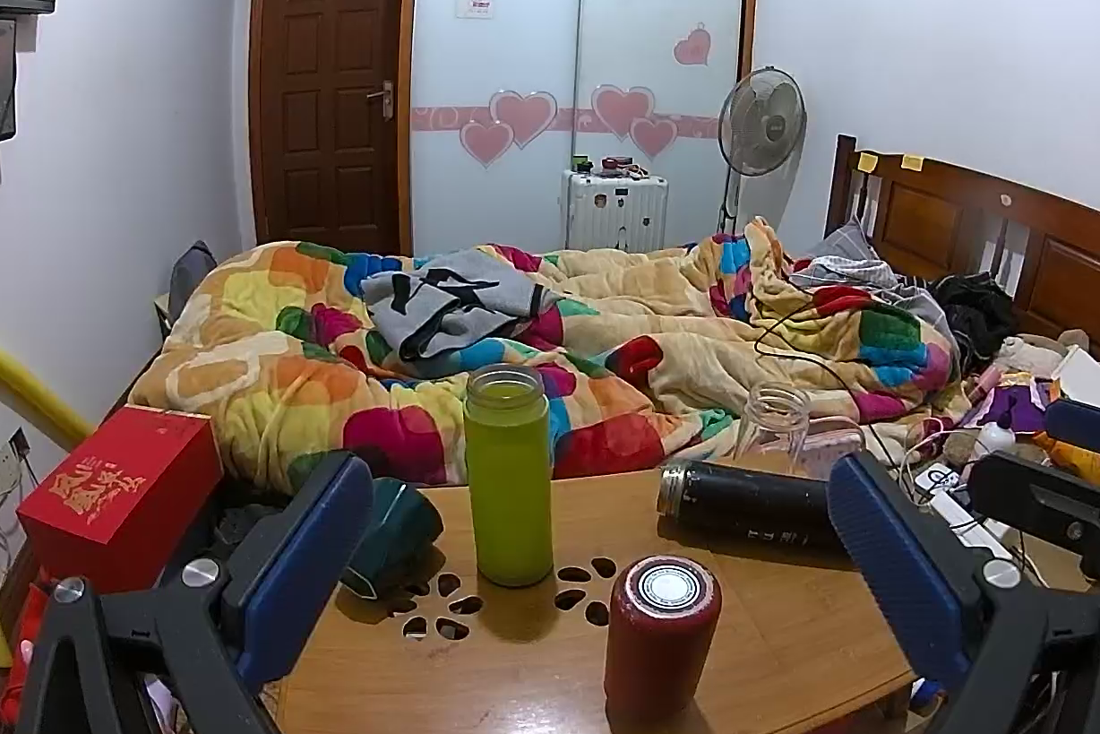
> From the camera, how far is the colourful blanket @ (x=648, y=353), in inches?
35.5 in.
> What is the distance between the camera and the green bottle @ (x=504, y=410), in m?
0.359 m.
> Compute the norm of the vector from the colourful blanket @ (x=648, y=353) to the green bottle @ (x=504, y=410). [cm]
56.0 cm.
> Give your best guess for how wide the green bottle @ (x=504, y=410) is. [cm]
6.0 cm.
